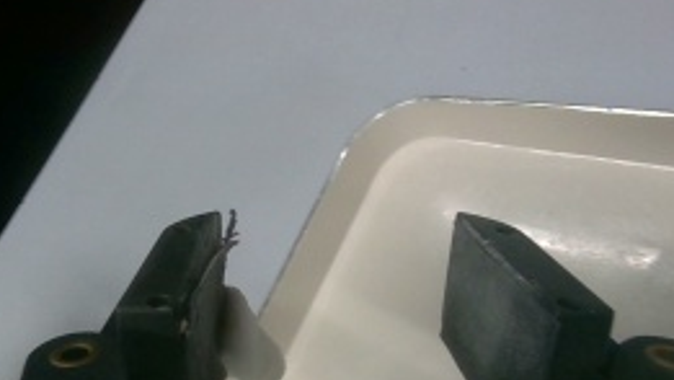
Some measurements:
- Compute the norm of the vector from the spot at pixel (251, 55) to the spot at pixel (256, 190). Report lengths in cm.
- My estimate is 10.8 cm.
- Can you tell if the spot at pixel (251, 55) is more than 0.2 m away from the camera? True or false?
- true
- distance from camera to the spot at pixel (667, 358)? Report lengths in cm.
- It's 7.1 cm away.
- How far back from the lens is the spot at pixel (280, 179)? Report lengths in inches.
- About 11.2 in.
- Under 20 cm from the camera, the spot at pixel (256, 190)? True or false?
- false
